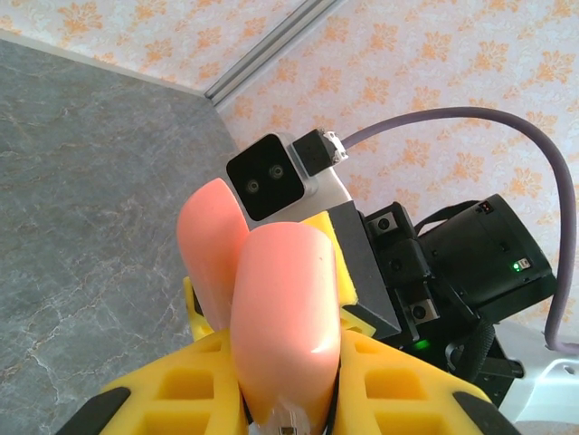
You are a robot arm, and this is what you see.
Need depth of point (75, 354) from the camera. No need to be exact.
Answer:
0.28 metres
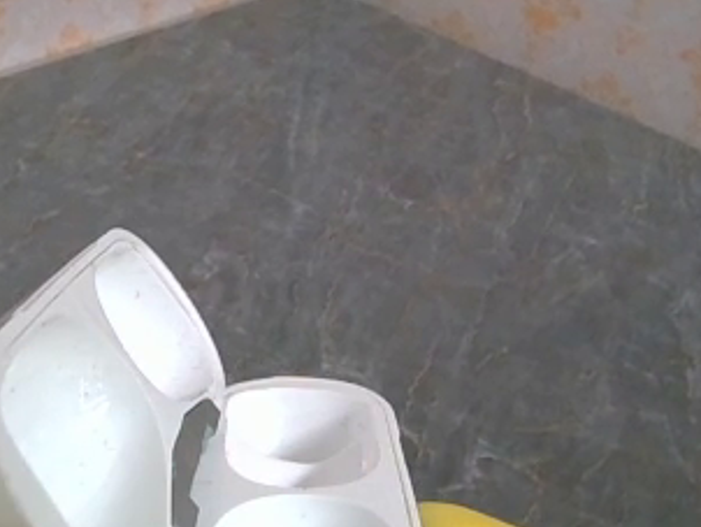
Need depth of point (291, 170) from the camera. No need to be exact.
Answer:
0.52 metres
